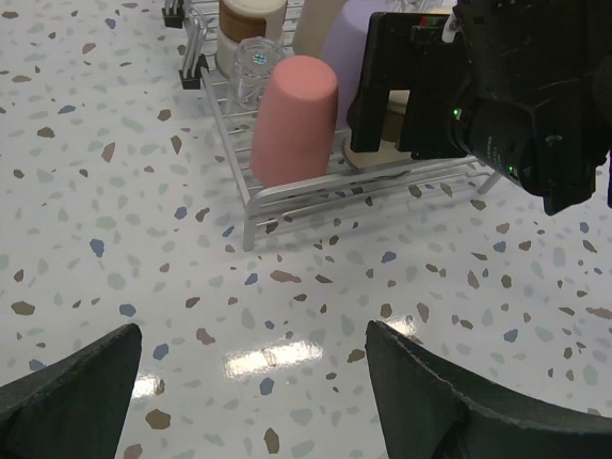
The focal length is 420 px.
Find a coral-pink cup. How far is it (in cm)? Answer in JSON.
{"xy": [298, 109], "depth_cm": 32.3}
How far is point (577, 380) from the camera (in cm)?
40.8
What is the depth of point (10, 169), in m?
0.432
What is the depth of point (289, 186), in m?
0.349
